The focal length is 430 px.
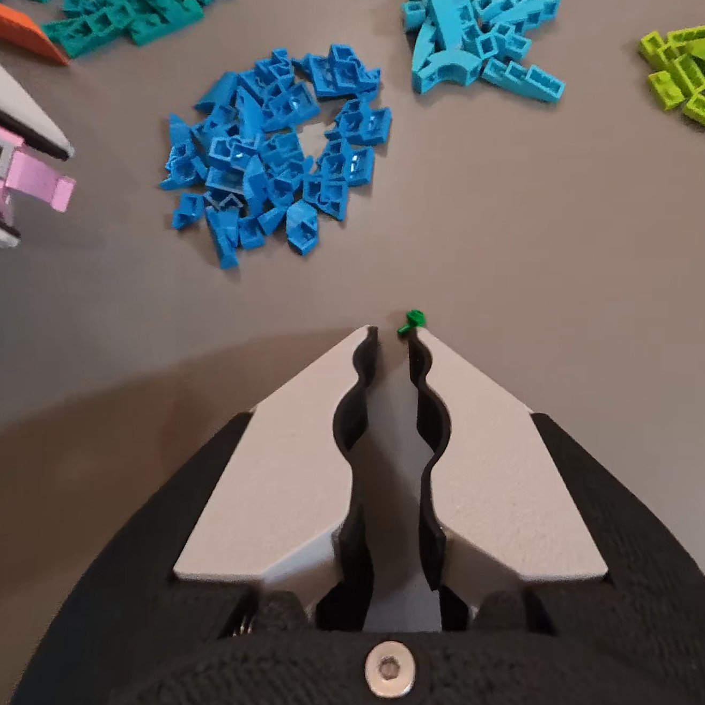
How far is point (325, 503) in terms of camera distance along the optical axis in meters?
0.075

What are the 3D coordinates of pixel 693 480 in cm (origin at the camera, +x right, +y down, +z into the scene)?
(11.3, 4.3, 12.9)

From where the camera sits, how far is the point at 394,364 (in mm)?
153

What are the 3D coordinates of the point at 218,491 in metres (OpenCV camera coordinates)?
(-0.023, 0.025, 0.079)

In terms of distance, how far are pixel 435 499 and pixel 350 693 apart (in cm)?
3.3

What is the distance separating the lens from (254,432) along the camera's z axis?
0.093m

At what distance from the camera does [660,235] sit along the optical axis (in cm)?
15.4

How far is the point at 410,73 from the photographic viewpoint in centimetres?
18.7

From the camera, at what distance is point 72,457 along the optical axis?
0.516ft

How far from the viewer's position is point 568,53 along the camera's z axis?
18.1 centimetres

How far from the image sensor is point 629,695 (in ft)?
0.142

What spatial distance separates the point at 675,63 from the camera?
0.542ft

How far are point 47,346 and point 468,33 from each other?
8.22 inches

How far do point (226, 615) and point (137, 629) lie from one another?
1.2cm

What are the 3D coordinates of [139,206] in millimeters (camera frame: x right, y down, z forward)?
(-81, -56, 183)
